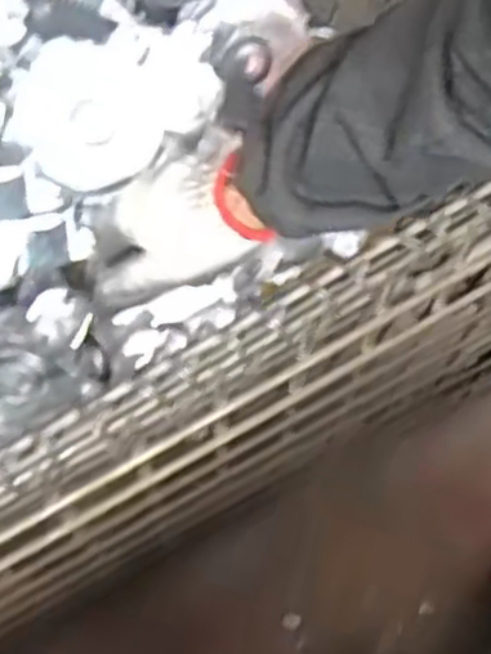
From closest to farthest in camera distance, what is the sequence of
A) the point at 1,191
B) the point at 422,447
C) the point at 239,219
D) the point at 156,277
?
the point at 239,219 < the point at 156,277 < the point at 1,191 < the point at 422,447

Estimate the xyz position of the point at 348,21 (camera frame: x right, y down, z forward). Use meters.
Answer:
(0.090, -0.269, 0.811)

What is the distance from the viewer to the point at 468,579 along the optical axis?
0.968 metres

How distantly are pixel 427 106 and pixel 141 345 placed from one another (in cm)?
37.1

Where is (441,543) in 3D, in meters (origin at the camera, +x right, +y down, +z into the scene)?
(0.198, 0.220, 0.971)

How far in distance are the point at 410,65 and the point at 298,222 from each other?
4.22 inches

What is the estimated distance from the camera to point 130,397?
17.40 inches

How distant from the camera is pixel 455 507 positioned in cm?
96.5

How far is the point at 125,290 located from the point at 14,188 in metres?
0.140

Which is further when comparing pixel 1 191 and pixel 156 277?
pixel 1 191

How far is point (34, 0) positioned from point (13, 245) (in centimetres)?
21.8

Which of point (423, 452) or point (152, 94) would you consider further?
point (423, 452)

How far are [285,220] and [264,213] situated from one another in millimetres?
12

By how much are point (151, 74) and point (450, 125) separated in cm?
47.7

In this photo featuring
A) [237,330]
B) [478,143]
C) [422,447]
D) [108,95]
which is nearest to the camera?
[478,143]

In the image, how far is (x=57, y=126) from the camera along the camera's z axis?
0.799 meters

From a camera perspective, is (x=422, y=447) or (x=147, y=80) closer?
(x=147, y=80)

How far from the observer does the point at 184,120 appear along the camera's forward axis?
84.5 centimetres

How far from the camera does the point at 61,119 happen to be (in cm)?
79.8

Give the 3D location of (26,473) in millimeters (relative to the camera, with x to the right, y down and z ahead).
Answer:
(-103, 69, 434)

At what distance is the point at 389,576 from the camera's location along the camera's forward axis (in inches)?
38.12

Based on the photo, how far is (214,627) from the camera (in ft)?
3.451

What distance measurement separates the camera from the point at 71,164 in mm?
816
